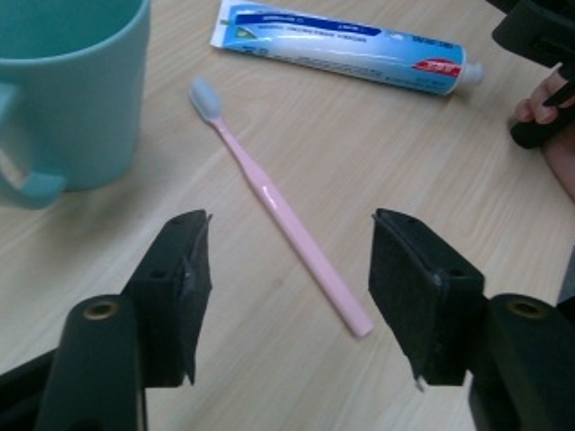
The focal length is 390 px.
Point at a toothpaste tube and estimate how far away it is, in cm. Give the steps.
Pixel: (383, 56)
Edges: (216, 22), (482, 75)
Size in pixels = sqrt((482 - 216)**2 + (75 - 22)**2) = 271 px
Real size ~ 20.8 cm
Distance = focal length * real size / size in pixels = 390 * 20.8 / 271 = 29.9 cm
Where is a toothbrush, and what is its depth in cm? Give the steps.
Pixel: (203, 97)
Edges: (192, 81), (365, 334)
Size in pixels = sqrt((365 - 192)**2 + (334 - 81)**2) = 306 px
Real size ~ 18.9 cm
Distance = focal length * real size / size in pixels = 390 * 18.9 / 306 = 24.1 cm
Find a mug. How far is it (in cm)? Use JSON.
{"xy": [38, 60], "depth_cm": 12.5}
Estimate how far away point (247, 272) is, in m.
0.216
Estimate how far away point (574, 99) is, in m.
0.264
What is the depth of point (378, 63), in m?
0.286
